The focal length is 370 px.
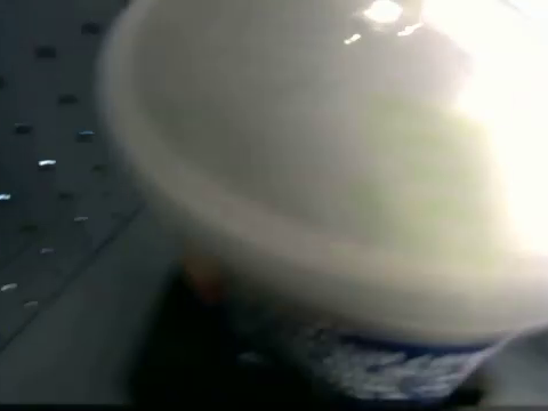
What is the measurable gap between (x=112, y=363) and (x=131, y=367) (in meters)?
0.01

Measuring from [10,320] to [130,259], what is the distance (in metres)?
0.07

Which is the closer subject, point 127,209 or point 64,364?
point 64,364

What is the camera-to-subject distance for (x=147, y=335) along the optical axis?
21.4cm

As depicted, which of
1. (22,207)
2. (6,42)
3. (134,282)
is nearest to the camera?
(6,42)

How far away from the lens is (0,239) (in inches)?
7.03

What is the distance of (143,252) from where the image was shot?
0.24 metres

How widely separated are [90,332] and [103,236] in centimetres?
6.1

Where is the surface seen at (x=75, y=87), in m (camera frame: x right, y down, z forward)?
(-0.099, -0.059, 0.183)

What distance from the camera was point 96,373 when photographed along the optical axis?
0.652ft

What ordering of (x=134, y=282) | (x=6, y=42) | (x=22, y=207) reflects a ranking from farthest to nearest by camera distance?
(x=134, y=282), (x=22, y=207), (x=6, y=42)

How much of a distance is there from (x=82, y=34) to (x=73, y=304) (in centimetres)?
15.0

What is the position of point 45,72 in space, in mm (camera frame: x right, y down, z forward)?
(-105, -61, 166)

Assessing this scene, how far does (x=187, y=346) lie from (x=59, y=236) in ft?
0.32

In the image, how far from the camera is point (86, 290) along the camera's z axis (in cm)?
22.3

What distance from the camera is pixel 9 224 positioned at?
18.0cm

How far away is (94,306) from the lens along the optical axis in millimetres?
219

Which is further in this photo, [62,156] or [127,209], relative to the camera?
[127,209]

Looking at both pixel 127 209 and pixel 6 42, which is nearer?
pixel 6 42

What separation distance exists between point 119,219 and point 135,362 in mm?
94

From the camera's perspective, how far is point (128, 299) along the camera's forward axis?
22.3 centimetres

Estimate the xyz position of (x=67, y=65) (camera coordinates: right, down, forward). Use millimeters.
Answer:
(-99, -67, 176)

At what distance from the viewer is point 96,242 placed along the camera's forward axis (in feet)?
0.78
